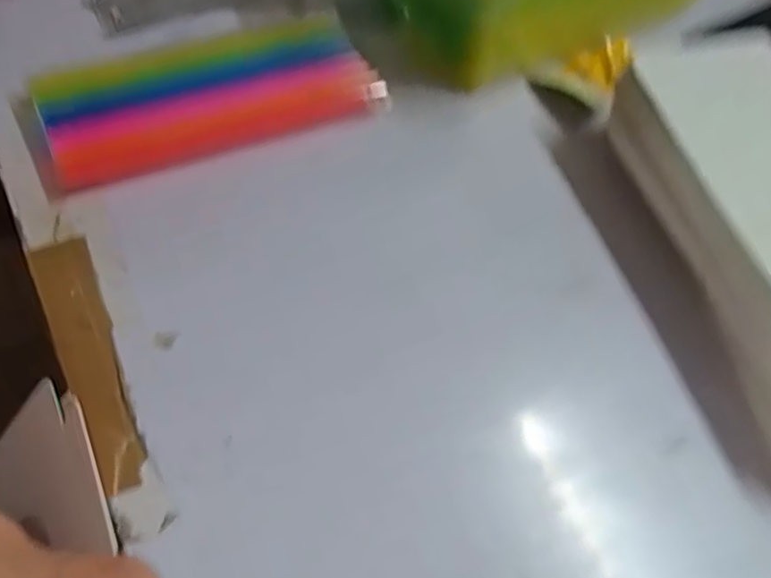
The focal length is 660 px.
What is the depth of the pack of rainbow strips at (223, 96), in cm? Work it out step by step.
Edge pixels: (26, 141), (358, 52)
Physical size: about 27.7 cm
Size in the image = sqrt((358 - 26)^2 + (141 - 52)^2) = 344 px
Depth = focal length * physical size / size in the image = 660 * 27.7 / 344 = 53.1 cm
